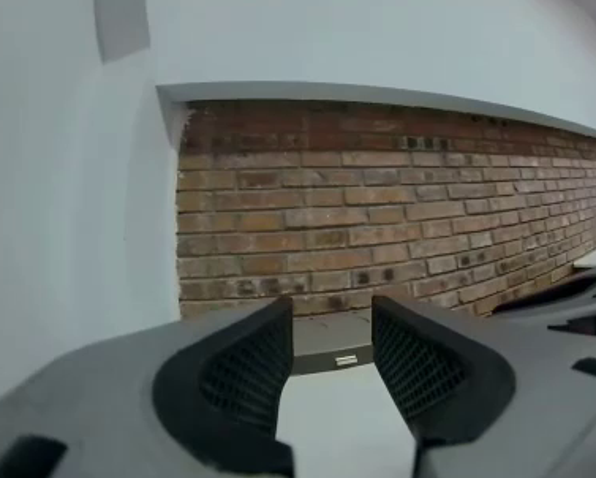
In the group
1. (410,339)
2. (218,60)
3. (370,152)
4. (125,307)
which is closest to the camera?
(410,339)

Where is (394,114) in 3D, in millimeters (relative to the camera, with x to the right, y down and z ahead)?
(319, -407, 675)

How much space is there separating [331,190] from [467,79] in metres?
0.589

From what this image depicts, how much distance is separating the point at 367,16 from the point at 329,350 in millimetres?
906

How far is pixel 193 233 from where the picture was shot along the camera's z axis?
25.34 inches

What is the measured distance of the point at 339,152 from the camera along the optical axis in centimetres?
66.6

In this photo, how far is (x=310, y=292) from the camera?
665 millimetres

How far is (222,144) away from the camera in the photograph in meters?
0.645

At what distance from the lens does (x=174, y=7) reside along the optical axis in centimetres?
45.2

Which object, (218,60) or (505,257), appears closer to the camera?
(218,60)

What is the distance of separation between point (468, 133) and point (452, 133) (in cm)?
8.3

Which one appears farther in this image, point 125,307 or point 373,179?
point 373,179

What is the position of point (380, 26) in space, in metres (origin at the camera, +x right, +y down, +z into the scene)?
(0.235, -0.633, 0.504)

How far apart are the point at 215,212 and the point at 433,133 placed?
75.6 cm

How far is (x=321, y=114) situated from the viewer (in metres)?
0.660

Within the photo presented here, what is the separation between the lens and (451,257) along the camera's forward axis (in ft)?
2.279

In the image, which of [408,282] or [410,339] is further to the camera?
[408,282]

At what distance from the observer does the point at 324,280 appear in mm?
668

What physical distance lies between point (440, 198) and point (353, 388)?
1.999 feet

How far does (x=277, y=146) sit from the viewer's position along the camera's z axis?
0.655 m

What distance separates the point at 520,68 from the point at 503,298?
939mm

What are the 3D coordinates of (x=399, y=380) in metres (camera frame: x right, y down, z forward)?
(0.038, 0.058, 0.087)

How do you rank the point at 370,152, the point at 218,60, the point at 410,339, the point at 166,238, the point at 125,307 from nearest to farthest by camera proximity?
the point at 410,339
the point at 125,307
the point at 218,60
the point at 166,238
the point at 370,152
